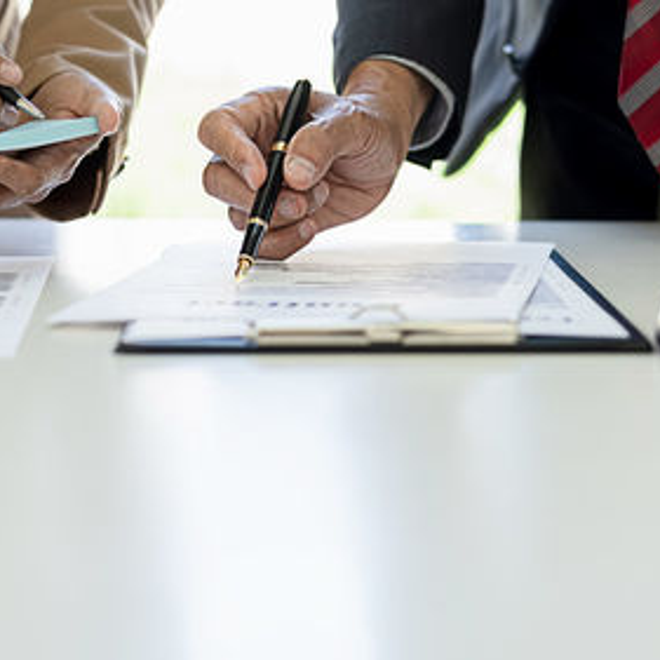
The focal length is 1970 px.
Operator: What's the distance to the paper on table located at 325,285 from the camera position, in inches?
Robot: 37.8 in
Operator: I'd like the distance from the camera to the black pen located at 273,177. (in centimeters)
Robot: 101.0 cm
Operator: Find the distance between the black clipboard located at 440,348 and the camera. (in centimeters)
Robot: 85.9 cm
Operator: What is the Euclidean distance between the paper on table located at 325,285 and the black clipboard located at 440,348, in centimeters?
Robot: 11.5 cm
